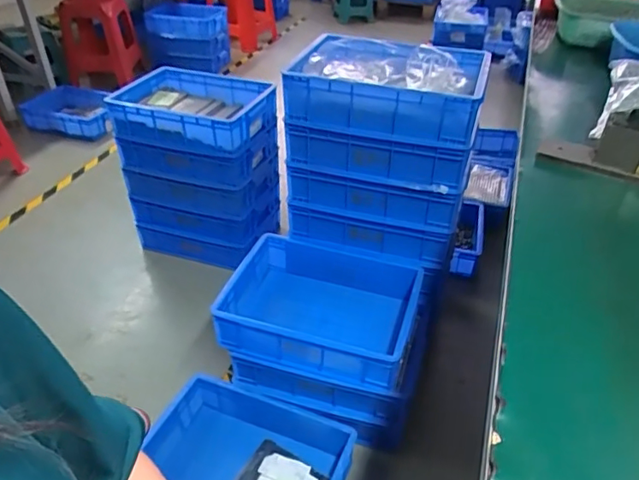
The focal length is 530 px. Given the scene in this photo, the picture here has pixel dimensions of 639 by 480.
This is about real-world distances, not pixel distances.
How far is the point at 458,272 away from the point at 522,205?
918mm

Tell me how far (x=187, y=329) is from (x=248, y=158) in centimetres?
57.1

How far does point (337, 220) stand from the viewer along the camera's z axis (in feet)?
4.077

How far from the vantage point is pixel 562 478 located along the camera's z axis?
0.358 metres

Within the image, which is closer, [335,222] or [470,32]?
[335,222]

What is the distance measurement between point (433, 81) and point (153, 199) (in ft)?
3.016

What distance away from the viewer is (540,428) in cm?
38.9

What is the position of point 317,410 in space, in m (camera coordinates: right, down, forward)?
(-0.004, 0.376, 1.156)

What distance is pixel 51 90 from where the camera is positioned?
259.8 cm

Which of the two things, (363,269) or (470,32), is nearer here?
(363,269)

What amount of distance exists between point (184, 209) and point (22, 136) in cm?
118.7

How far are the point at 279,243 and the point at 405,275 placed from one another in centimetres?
31.8

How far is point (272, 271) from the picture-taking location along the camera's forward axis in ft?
4.343

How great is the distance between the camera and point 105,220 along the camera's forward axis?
1.939m

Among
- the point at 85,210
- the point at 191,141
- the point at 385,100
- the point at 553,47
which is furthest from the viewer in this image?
the point at 85,210

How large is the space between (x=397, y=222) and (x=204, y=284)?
0.753 meters

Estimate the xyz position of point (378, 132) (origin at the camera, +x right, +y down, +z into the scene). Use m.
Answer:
(0.121, -0.221, 1.081)

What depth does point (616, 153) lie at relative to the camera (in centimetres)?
67.9

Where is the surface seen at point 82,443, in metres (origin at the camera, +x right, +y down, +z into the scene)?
(-0.119, 0.102, 0.264)

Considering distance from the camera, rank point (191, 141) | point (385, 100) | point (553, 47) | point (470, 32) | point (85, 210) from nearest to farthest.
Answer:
point (385, 100), point (553, 47), point (191, 141), point (85, 210), point (470, 32)

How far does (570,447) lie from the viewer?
0.378m

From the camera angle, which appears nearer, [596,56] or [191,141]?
[596,56]

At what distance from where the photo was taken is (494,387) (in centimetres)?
41.5
